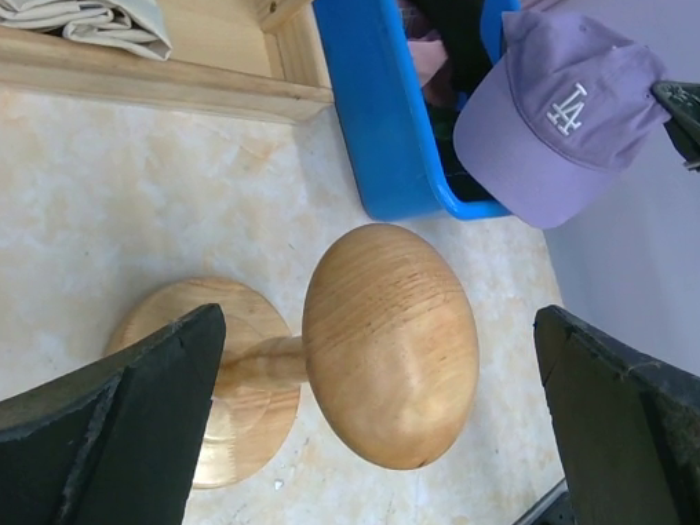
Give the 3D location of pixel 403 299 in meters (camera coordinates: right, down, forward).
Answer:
(0.025, 0.017, 0.248)

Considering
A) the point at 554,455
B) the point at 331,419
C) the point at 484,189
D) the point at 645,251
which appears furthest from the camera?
the point at 645,251

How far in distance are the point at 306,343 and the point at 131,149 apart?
0.273 m

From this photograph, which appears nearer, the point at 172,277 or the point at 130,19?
the point at 130,19

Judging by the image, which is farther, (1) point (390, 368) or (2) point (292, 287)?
(2) point (292, 287)

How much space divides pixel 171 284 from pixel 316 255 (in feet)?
0.495

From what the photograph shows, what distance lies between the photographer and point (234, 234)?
469 mm

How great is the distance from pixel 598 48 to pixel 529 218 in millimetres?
165

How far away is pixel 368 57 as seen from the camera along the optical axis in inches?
20.62

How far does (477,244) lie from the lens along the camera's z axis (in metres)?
0.725

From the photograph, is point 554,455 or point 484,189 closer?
point 484,189

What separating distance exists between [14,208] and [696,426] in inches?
15.62

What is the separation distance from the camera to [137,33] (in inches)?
14.35

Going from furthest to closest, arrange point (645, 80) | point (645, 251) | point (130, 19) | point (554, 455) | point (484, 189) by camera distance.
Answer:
1. point (645, 251)
2. point (554, 455)
3. point (484, 189)
4. point (645, 80)
5. point (130, 19)

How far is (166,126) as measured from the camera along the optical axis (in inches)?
17.69

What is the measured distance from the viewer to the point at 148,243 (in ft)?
1.364

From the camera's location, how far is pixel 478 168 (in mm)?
510

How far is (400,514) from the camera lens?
1.702 feet

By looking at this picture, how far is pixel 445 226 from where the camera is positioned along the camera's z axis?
0.684 meters

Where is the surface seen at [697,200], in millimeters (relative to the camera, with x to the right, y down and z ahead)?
(510, -91, 757)

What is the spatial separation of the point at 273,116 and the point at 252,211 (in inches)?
3.90

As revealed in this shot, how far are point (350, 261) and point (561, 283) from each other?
76.4 centimetres

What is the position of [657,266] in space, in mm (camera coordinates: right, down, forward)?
(476, 6, 805)
